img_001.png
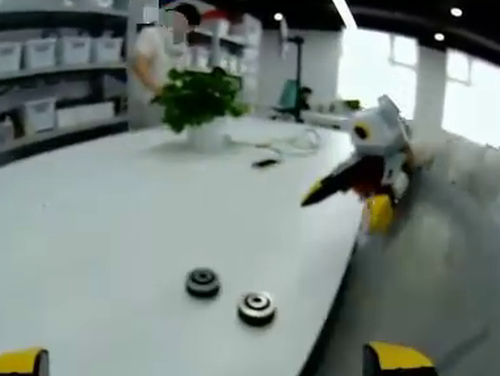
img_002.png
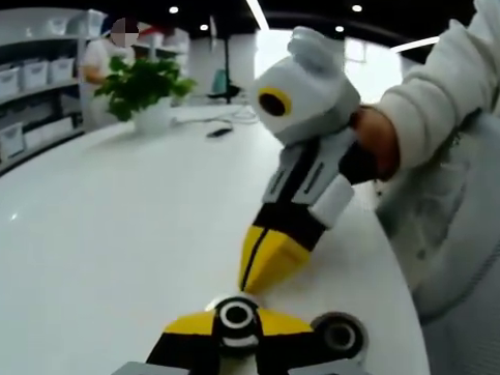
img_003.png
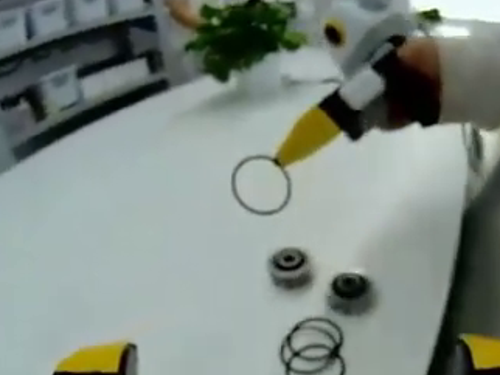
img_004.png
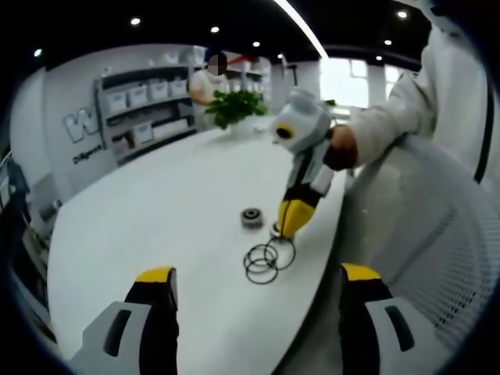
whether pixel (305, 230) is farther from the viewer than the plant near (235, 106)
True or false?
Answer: False
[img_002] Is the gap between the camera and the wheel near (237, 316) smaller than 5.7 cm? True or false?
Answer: False
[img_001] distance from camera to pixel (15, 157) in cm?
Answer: 192.4
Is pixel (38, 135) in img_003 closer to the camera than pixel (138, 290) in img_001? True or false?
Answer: False
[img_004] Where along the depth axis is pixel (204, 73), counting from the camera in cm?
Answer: 133.6
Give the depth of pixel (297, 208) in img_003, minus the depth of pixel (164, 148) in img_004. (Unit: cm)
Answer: -61.8
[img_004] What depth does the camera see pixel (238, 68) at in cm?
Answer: 290.5
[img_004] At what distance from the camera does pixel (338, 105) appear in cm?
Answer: 416.8
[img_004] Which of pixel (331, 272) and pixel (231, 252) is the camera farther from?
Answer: pixel (231, 252)
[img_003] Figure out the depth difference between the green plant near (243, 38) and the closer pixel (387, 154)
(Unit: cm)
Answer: 34.3
